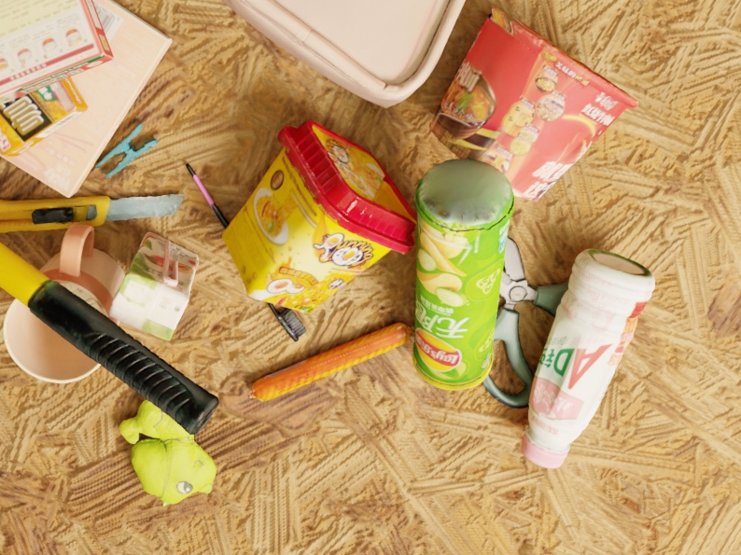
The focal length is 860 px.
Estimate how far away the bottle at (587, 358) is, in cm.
75.4
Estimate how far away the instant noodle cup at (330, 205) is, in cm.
69.2
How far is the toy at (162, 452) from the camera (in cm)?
78.7
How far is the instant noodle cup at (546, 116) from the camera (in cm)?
67.8
